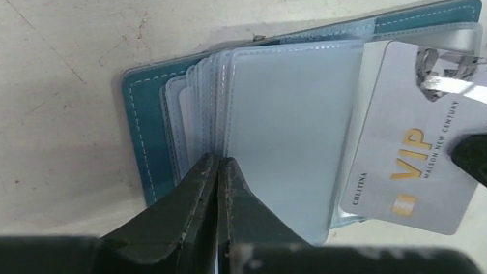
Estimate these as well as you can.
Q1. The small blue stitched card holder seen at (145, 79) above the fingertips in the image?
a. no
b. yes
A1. b

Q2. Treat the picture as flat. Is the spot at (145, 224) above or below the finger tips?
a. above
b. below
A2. b

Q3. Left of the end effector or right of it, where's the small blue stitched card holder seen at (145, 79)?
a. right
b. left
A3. b

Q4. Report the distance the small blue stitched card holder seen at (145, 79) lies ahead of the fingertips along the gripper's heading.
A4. 1.4 centimetres.

